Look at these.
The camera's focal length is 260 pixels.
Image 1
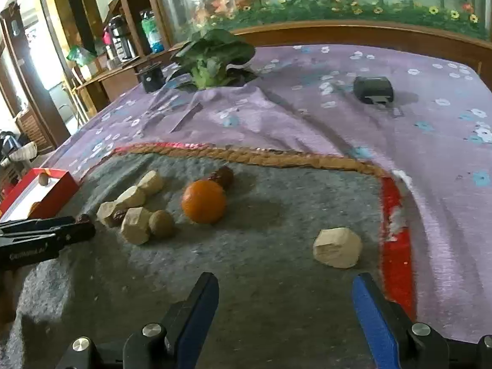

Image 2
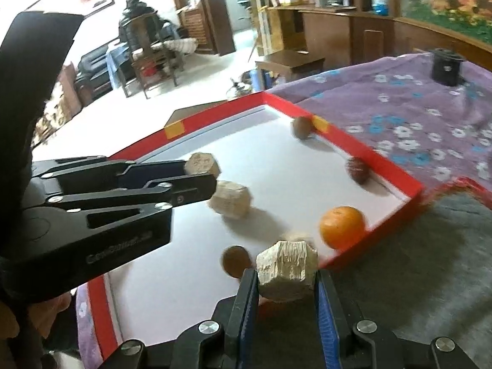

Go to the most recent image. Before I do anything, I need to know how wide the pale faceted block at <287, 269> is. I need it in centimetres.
Something like 2.7cm.

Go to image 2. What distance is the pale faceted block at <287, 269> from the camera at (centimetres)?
The depth is 11.3cm.

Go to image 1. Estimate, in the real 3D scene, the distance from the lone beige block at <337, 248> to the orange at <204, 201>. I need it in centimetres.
Looks like 9.9cm.

